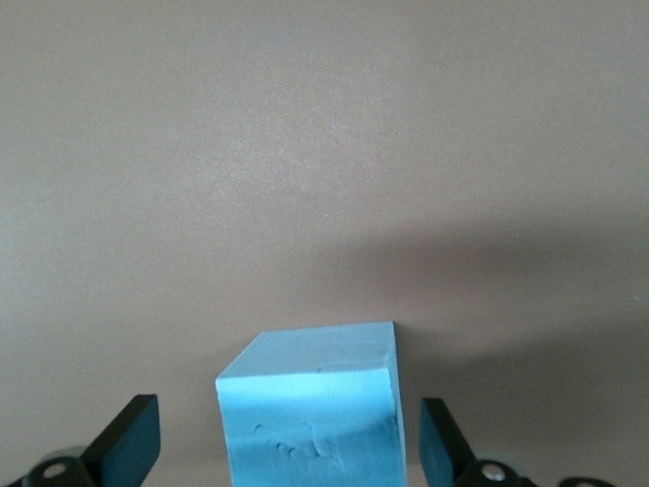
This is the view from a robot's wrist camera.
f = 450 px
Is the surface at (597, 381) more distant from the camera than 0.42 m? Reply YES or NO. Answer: NO
